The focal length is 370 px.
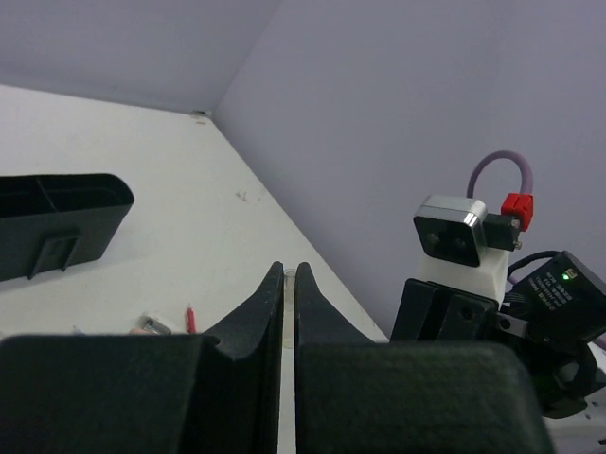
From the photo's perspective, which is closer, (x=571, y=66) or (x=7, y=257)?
(x=7, y=257)

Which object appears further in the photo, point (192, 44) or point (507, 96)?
point (192, 44)

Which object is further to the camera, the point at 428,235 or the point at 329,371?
the point at 428,235

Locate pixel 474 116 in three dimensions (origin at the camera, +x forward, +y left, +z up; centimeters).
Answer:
(64.6, -29.2, 19.9)

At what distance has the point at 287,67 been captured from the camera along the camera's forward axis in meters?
0.83

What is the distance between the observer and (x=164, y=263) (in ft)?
1.66

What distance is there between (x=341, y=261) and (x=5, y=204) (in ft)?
1.95

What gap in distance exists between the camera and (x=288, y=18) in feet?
2.67

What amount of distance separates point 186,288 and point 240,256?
0.13 meters

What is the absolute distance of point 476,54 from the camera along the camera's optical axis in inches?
24.93

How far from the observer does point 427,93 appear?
2.236ft

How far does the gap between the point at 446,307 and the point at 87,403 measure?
0.765ft

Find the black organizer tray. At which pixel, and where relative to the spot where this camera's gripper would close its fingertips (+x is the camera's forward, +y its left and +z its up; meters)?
(57, 222), offset (0.199, 0.231, 0.031)

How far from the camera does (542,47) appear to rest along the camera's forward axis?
0.58m

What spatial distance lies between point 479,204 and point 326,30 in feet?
2.24

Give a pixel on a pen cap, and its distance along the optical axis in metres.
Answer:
(288, 284), 0.126 metres

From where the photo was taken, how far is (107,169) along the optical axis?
55.9 centimetres

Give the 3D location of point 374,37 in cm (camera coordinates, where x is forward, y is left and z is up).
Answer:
(72.0, -12.9, 37.9)

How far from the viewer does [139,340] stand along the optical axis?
0.114 ft
